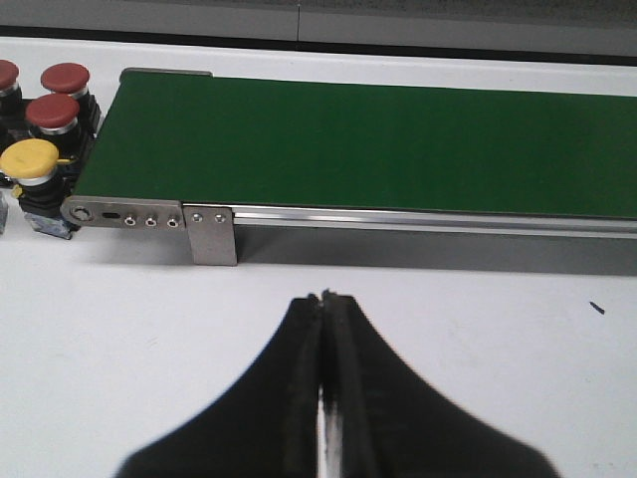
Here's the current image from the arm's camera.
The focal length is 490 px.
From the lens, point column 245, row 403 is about 0.072 metres away.
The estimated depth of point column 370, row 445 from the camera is 0.063 metres.
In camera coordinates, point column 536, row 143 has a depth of 0.405 metres.
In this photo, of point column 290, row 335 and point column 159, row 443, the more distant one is point column 290, row 335.
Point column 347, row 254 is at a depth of 0.406 metres.
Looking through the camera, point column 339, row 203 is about 0.348 metres away.
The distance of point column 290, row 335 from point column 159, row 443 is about 0.041 metres.
